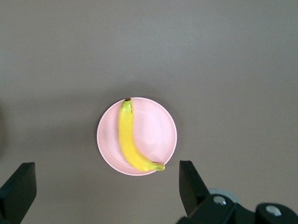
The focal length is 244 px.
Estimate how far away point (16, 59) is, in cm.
62.0
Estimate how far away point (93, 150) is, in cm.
63.0
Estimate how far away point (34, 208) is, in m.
0.643
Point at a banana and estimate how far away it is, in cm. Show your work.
Pixel: (131, 143)
Edges: (119, 112), (149, 171)
Size in the image = sqrt((149 - 119)**2 + (171 - 112)**2) = 66 px
Actual size ~ 16.6 cm
Distance from the camera = focal length * actual size / size in the image = 244 * 16.6 / 66 = 61.4 cm
